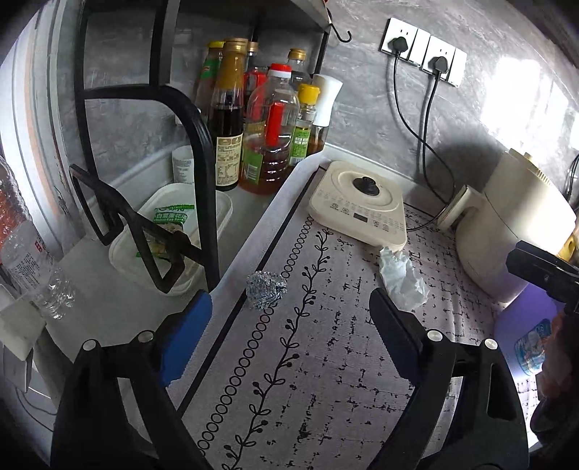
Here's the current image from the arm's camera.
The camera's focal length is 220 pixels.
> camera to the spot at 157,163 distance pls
0.310 m
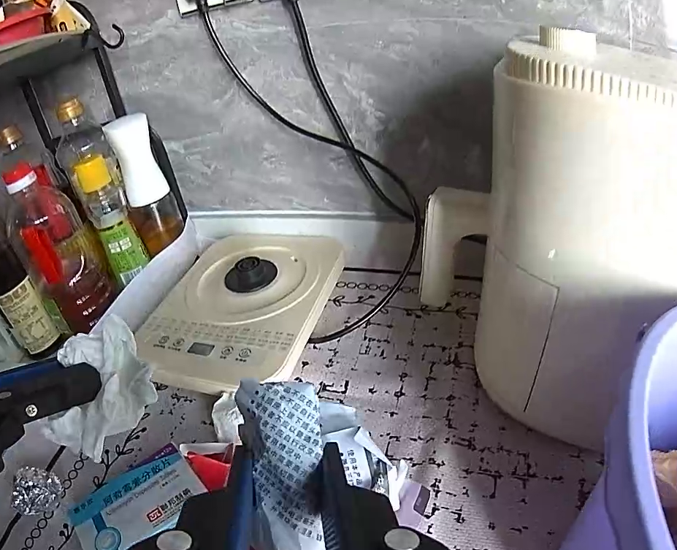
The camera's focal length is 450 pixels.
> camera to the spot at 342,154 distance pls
0.464 m
